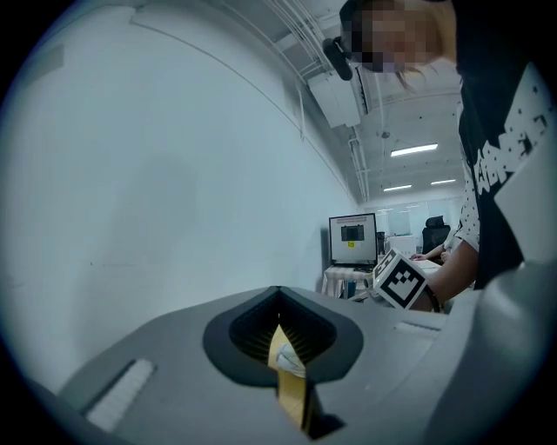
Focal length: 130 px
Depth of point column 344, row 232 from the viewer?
111.6 cm

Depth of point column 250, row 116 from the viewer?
65.3 cm

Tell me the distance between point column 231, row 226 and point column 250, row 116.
66.8 cm

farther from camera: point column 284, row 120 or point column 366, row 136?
Point column 366, row 136

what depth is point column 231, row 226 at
51.5 cm

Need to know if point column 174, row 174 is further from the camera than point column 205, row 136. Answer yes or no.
No

